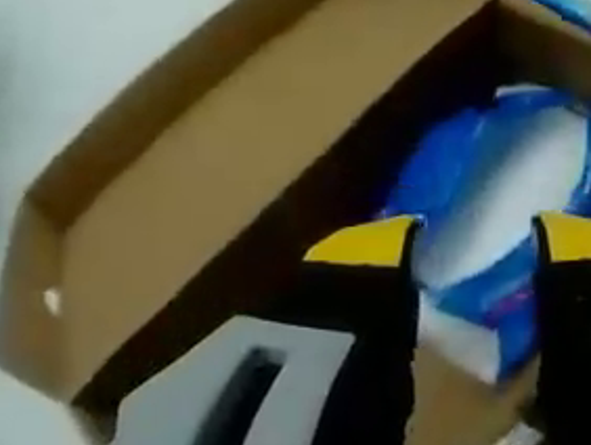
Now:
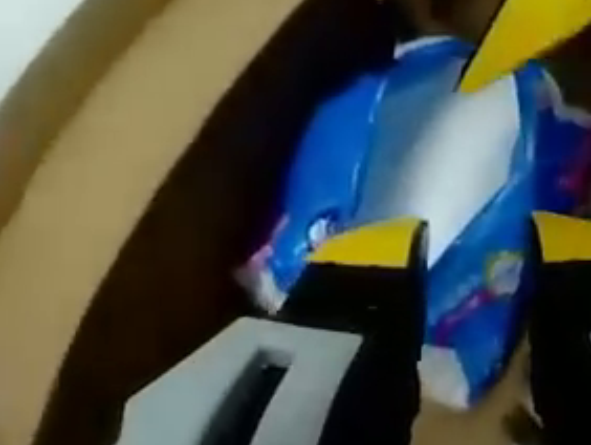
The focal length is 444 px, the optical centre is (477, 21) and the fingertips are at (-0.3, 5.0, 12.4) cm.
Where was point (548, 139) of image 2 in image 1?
out of view
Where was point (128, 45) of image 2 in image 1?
[258, 49]
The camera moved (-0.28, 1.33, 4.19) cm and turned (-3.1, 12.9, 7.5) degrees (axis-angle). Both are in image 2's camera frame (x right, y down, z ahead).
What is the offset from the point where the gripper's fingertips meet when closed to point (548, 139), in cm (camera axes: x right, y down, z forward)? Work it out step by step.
Same point in image 1: out of view, so can't triangulate
Depth ≈ 14.8 cm
Right of the camera ≈ 2.4 cm
Down from the camera ≈ 4.1 cm
Offset = (right, down, depth) − fingertips = (2.4, 4.1, 14.8) − (-0.3, 5.0, 12.4) = (2.7, -0.9, 2.4) cm
Between the fingers? no
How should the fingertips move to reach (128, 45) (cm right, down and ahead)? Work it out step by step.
Same point in image 1: (258, 49)
Lens distortion: too large to triangulate
Depth ≈ 19.0 cm
Right of the camera ≈ -19.4 cm
Down from the camera ≈ 1.3 cm
Offset = (right, down, depth) − fingertips = (-19.4, 1.3, 19.0) − (-0.3, 5.0, 12.4) = (-19.1, -3.7, 6.6) cm
Between the fingers? no
